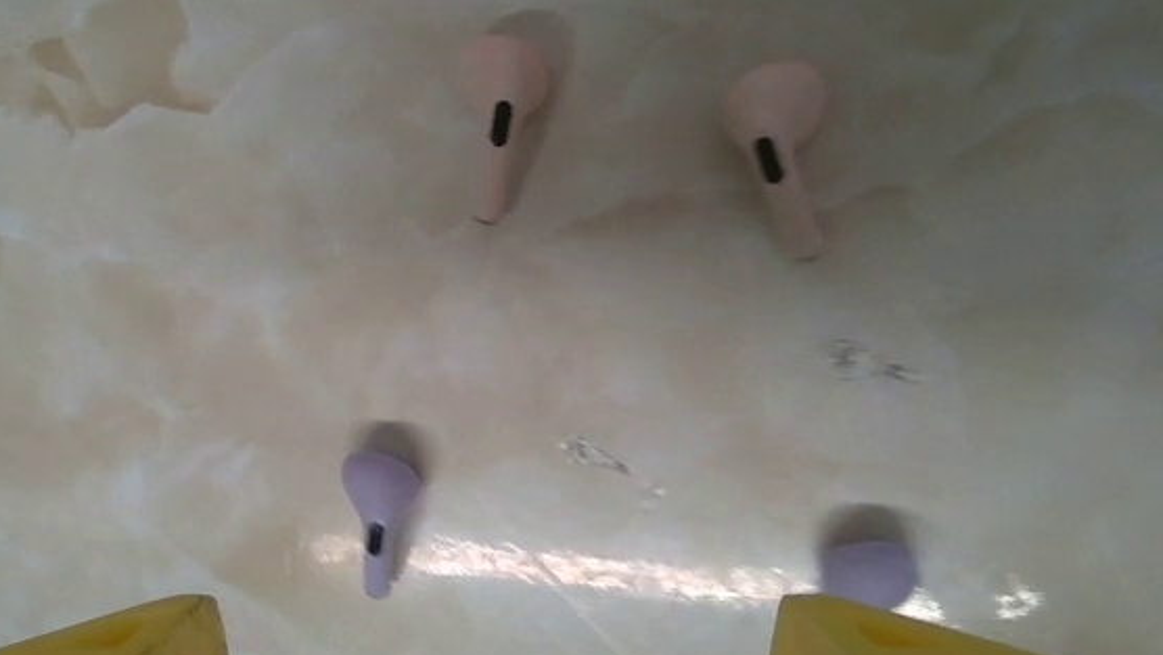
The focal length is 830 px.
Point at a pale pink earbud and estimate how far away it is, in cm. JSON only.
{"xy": [779, 101], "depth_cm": 13.4}
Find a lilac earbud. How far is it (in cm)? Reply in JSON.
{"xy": [383, 488], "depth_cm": 16.5}
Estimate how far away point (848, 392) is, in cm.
14.6
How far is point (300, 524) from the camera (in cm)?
18.1
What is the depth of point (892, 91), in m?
0.136
